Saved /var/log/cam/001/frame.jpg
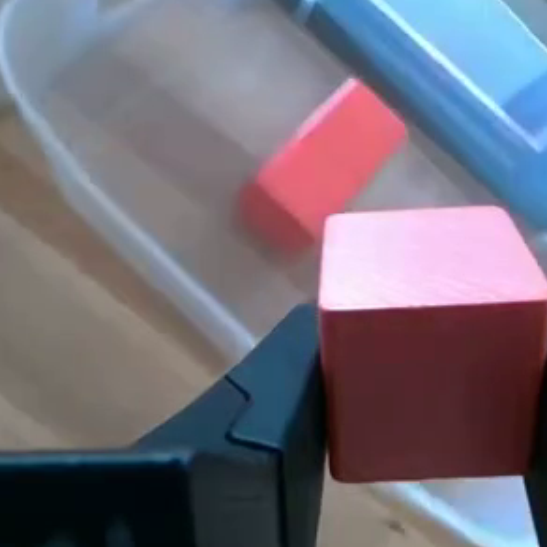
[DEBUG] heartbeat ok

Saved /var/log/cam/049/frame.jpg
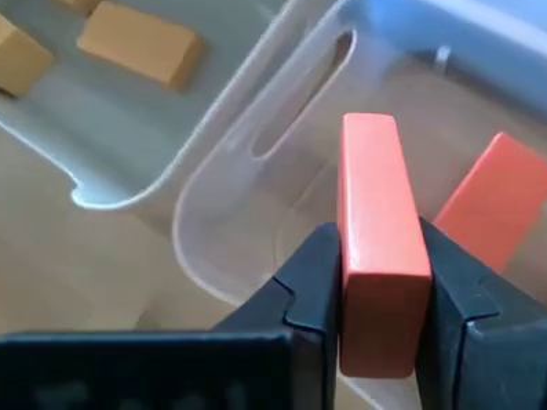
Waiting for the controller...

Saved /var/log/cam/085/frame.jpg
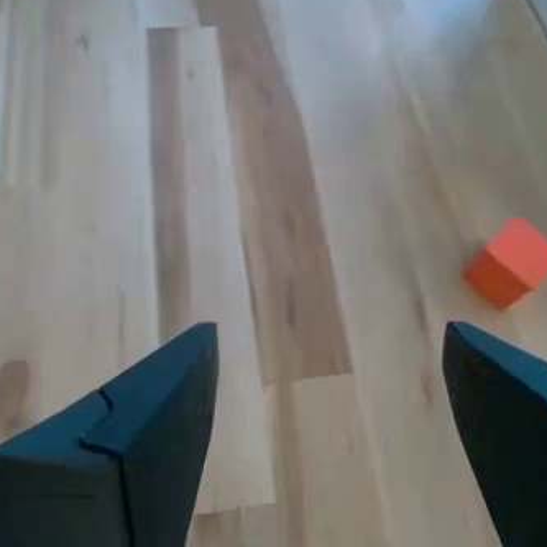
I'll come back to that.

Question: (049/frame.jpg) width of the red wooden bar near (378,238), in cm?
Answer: approximately 1.6 centimeters

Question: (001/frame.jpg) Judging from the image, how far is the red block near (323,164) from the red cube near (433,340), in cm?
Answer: approximately 14.1 centimeters

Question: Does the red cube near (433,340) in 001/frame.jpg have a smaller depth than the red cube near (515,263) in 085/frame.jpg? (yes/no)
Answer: yes

